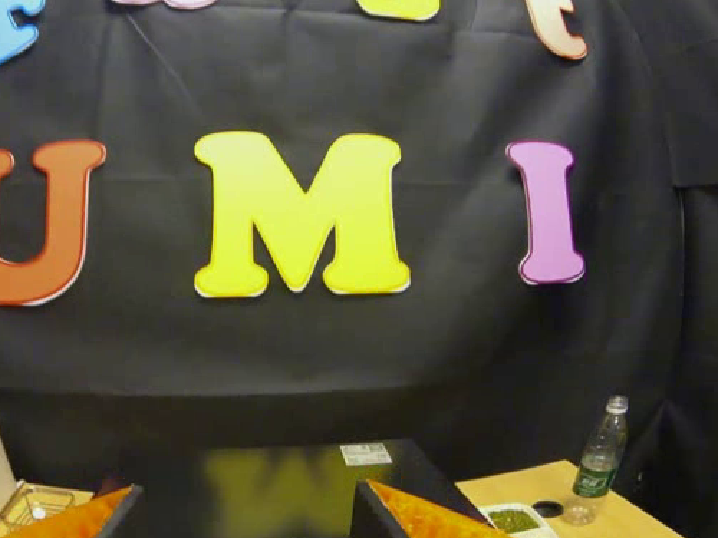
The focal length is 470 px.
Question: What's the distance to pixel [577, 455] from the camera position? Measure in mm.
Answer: ~841 mm

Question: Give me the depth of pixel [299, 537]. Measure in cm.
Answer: ~27.9 cm

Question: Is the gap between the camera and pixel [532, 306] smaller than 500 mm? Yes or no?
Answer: No

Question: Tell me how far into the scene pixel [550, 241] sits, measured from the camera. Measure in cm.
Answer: ~79.4 cm

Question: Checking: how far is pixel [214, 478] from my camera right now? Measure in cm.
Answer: ~35.9 cm

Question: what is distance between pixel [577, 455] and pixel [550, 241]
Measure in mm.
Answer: ~516 mm

